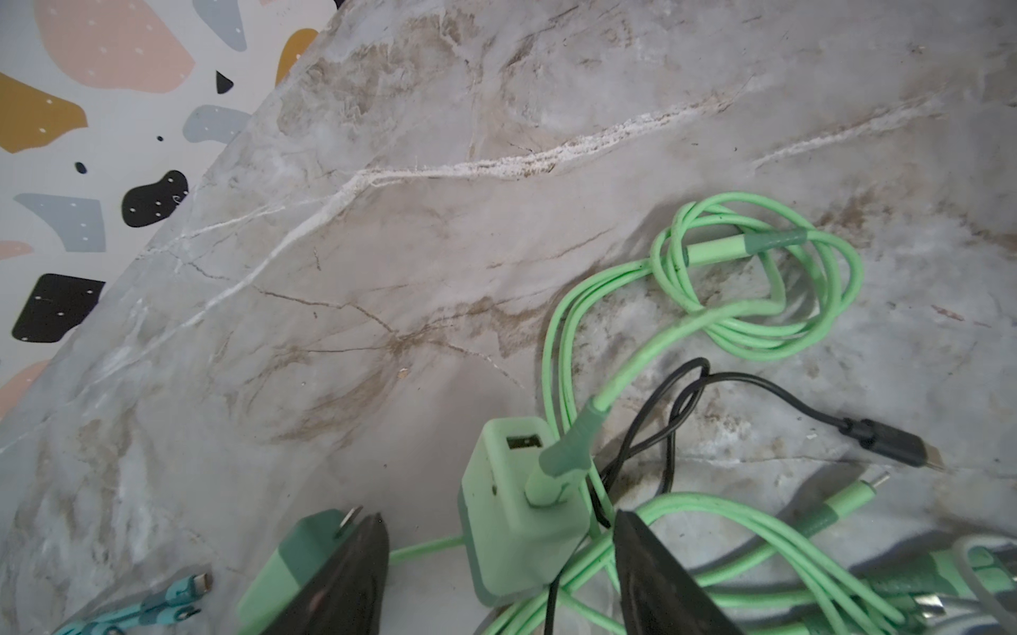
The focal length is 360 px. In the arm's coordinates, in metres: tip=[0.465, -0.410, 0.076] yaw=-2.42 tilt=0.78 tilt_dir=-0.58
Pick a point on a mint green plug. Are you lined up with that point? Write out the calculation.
Mint green plug: at (511, 511)
Going straight down, the gripper lands at: (503, 530)
Gap right in the picture ≈ 0.002 m
Gap up in the picture ≈ 0.005 m
Picture right, in the arm's axes = (cos(yaw), sin(yaw)) = (cos(-2.42), sin(-2.42)) = (-0.751, -0.661)
Picture up, in the arm's axes = (-sin(yaw), cos(yaw)) = (0.661, -0.751)
Move = gap right × picture right + gap up × picture up = 0.002 × (-0.751, -0.661) + 0.005 × (0.661, -0.751) = (0.002, -0.005) m
New position = tip + move = (0.465, -0.410) + (0.002, -0.005) = (0.467, -0.415) m
Length of the move = √(0.002² + (-0.005)²) = 0.005 m
Lined up (within 0.02 m)? 0.005 < 0.02, so yes
